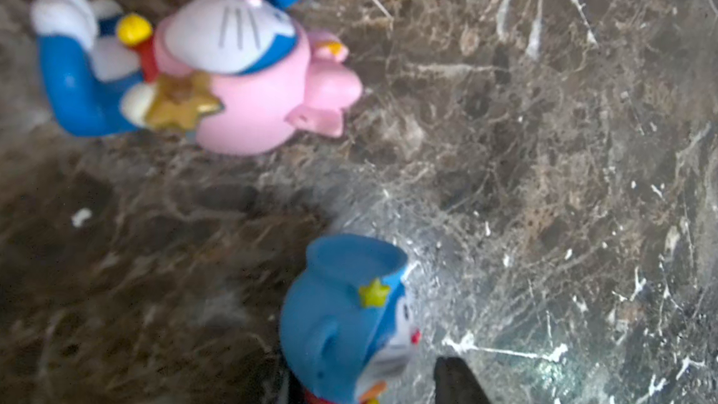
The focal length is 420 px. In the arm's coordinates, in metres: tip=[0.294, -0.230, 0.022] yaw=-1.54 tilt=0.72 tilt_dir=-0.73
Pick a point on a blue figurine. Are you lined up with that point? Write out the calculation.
Blue figurine: pixel (346, 326)
Spot straight below the gripper: (361, 377)
Gap right in the picture ≈ -0.011 m
Gap up in the picture ≈ 0.017 m
Picture right, in the arm's axes = (cos(yaw), sin(yaw)) = (cos(-1.54), sin(-1.54)) = (0.031, -1.000)
Picture up, in the arm's axes = (-sin(yaw), cos(yaw)) = (1.000, 0.031)
Move = gap right * picture right + gap up * picture up = -0.011 * (0.031, -1.000) + 0.017 * (1.000, 0.031) = (0.017, 0.012) m
New position = tip + move = (0.294, -0.230) + (0.017, 0.012) = (0.311, -0.218) m
Length of the move = sqrt(0.017^2 + 0.012^2) = 0.021 m
Lined up (within 0.02 m)? 0.021 >= 0.02, so no
